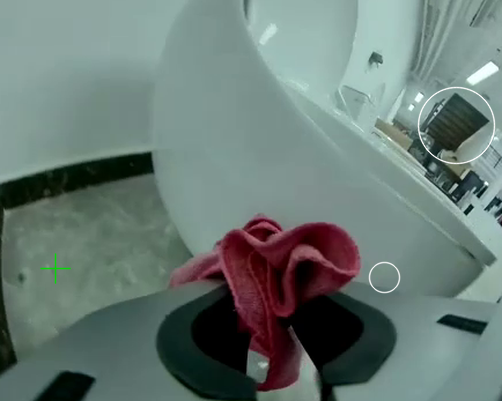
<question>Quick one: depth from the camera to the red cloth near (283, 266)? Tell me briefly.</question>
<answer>84mm or so.</answer>
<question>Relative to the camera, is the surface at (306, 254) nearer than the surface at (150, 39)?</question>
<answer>yes</answer>
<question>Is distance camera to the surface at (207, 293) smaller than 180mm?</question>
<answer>yes</answer>
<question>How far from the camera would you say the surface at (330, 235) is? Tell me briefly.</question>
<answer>Maybe 76mm.</answer>
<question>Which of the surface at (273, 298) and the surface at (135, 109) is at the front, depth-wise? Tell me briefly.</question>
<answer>I'd say the surface at (273, 298).</answer>
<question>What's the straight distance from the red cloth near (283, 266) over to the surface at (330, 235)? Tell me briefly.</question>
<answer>Somewhere around 28mm.</answer>
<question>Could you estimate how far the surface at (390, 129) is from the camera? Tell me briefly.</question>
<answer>Approximately 1616mm.</answer>
